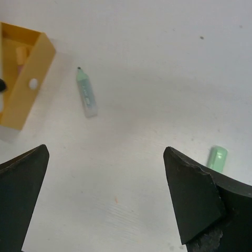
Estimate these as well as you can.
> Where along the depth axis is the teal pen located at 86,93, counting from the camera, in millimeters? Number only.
388
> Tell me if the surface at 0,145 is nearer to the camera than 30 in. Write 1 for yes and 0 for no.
1
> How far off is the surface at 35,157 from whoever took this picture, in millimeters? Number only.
124
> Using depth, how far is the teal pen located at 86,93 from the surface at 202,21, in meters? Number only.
0.267
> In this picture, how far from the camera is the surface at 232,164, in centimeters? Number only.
35.5
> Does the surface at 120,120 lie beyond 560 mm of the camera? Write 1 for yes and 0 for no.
0
